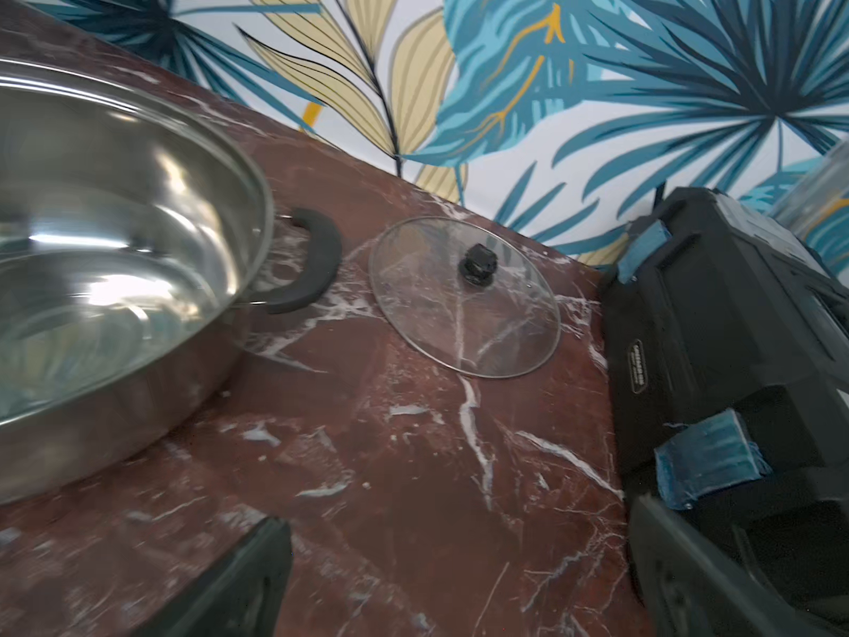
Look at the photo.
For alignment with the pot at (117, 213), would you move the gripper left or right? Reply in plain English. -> Left, no doubt.
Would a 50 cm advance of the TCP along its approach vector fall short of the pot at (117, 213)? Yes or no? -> no
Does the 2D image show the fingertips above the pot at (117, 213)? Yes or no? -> No.
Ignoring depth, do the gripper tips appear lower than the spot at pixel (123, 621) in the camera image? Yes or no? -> No.
